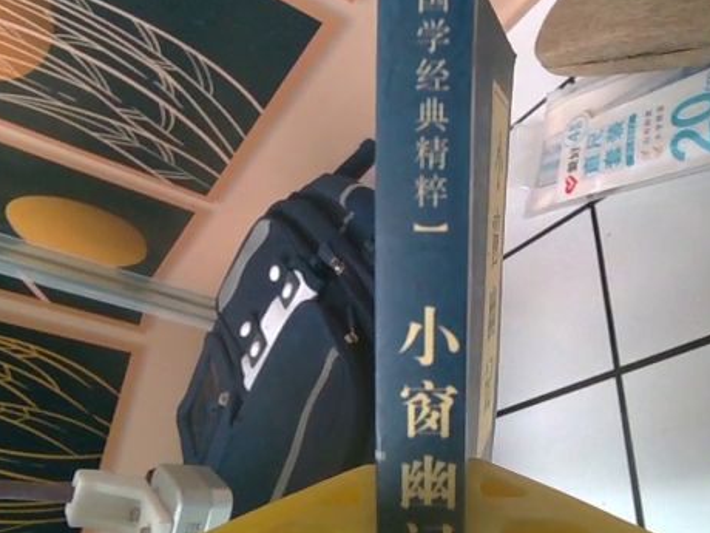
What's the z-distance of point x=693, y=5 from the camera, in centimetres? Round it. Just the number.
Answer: 26
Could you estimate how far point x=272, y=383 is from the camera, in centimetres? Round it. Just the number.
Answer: 47
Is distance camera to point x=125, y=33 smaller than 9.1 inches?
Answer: no
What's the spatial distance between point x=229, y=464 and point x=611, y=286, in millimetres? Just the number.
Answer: 343
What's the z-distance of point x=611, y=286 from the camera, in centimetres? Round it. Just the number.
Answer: 30
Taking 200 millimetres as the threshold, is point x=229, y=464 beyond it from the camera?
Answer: yes
